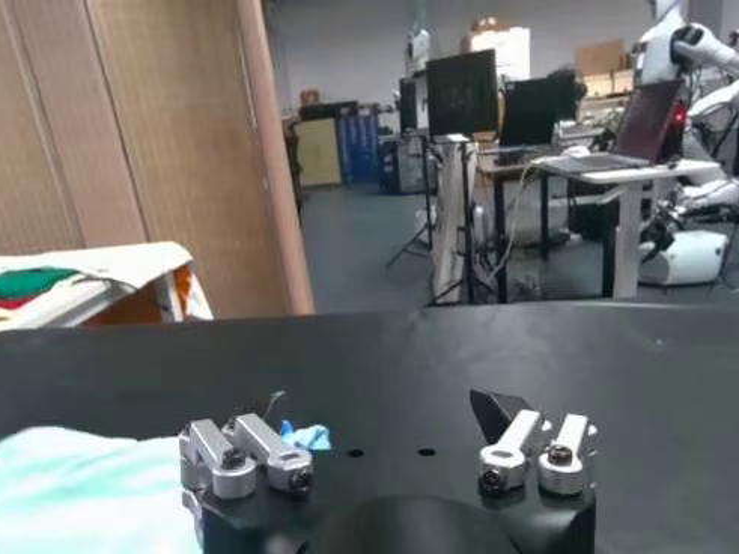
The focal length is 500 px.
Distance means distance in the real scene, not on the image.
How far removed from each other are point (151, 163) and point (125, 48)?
15.55 inches

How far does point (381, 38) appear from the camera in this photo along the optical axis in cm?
672.3

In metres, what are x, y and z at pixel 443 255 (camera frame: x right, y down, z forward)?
(0.394, -0.116, 2.678)

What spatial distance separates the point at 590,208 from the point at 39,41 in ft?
11.53

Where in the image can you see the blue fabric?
[53,483]

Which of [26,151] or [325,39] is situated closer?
[26,151]

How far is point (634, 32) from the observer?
612.6 cm

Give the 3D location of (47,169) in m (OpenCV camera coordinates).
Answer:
(-1.394, -0.465, 2.090)

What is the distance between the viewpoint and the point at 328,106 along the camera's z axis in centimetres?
664.0

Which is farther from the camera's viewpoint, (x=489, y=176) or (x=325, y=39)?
(x=325, y=39)

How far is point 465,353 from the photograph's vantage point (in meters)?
0.54

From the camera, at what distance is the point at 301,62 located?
6567mm

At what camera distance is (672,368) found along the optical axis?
46.8 centimetres

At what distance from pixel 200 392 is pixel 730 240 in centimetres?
325.8

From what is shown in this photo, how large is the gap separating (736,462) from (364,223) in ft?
15.55

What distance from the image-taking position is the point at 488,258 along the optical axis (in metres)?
2.55

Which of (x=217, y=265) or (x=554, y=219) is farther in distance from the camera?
(x=554, y=219)

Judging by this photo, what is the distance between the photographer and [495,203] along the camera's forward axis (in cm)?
225.0
